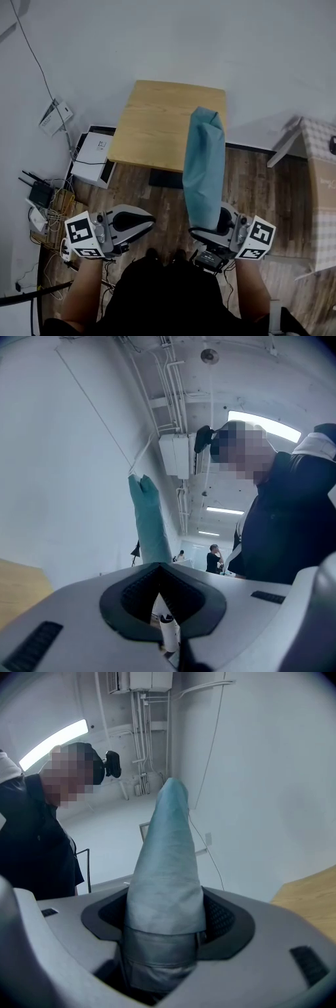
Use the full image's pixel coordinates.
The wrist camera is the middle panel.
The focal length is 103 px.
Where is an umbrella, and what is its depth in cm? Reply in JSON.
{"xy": [149, 524], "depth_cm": 21.7}
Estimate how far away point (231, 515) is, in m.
4.626
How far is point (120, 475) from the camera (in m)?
1.195
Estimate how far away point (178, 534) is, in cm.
621.4
